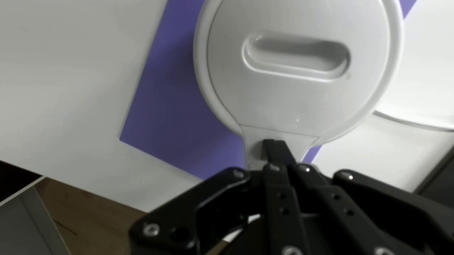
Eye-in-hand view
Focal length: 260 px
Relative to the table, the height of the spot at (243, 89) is 18.0 cm.
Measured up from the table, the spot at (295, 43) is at 18.1 cm.
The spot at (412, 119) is 0.0 cm above the table.
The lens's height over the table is 33.8 cm.
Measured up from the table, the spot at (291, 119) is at 18.0 cm.
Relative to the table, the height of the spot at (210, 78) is 17.7 cm.
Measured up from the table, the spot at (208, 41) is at 18.0 cm.
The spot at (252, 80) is 18.1 cm above the table.
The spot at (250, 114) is 17.9 cm above the table.
